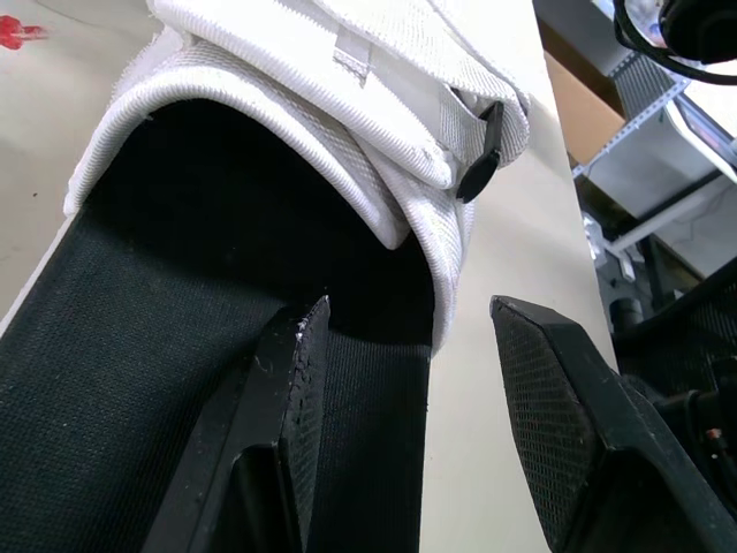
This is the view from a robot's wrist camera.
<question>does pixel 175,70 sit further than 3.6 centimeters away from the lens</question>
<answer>yes</answer>
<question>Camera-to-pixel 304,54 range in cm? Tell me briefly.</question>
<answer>About 8.0 centimeters.</answer>
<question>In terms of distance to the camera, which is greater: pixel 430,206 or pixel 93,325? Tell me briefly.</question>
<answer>Looks like pixel 430,206.</answer>
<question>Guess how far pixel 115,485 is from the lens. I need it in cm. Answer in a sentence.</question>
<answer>The camera is 7.1 centimeters from pixel 115,485.</answer>
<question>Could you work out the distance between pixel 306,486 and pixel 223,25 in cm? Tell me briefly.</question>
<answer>roughly 7.5 centimeters</answer>
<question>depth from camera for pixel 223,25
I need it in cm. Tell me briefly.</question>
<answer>Depth: 7.4 centimeters.</answer>
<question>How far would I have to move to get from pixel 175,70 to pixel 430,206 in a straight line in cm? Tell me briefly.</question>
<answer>roughly 5.5 centimeters</answer>
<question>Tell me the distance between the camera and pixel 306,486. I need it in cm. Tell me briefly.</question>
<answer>Roughly 6.9 centimeters.</answer>
